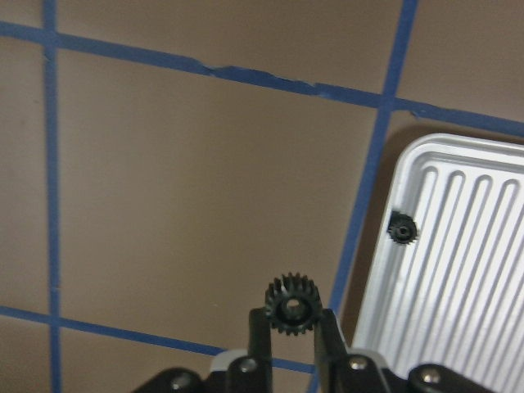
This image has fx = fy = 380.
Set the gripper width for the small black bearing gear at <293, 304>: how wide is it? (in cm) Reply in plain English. The breadth of the small black bearing gear at <293, 304> is about 2.2 cm.
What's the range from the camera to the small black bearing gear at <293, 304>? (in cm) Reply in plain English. In this image, the depth of the small black bearing gear at <293, 304> is roughly 15.3 cm.
